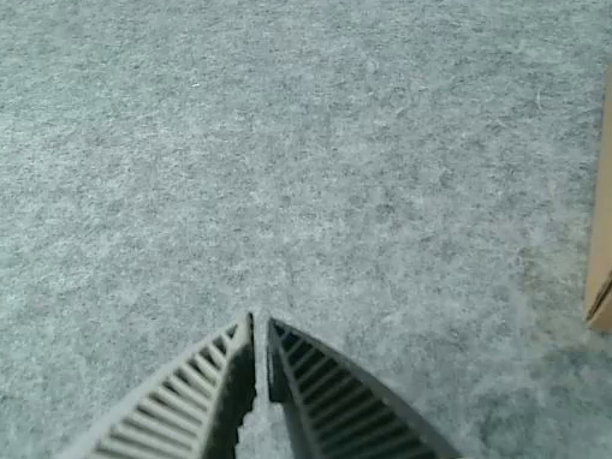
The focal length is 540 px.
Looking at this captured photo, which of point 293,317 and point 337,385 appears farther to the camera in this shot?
point 293,317

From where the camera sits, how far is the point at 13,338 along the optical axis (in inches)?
9.10

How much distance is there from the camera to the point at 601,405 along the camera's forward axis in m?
0.178

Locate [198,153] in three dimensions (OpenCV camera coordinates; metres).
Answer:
(-0.056, -0.040, 0.287)

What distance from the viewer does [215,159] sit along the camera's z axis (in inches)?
11.11

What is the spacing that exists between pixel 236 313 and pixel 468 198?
114 mm

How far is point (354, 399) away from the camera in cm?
10.0

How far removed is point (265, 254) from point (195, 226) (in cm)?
4.0

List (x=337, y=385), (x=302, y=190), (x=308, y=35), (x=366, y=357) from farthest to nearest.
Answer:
(x=308, y=35), (x=302, y=190), (x=366, y=357), (x=337, y=385)

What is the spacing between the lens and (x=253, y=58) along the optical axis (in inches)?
13.15

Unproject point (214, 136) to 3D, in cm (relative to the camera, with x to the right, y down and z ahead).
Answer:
(-4.9, -5.0, 29.4)

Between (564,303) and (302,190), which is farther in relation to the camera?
(302,190)

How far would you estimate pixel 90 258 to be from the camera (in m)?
0.252

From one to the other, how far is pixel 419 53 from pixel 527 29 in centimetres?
6.4

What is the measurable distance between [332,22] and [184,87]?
0.102 metres

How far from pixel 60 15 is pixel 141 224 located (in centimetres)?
23.2

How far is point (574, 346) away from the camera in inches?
7.55

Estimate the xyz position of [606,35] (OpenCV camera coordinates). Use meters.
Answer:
(0.166, -0.107, 0.301)

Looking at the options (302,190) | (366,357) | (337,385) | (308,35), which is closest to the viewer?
(337,385)

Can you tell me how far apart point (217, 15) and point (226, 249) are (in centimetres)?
20.1

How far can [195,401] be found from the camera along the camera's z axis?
97 millimetres

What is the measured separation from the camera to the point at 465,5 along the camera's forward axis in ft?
1.110
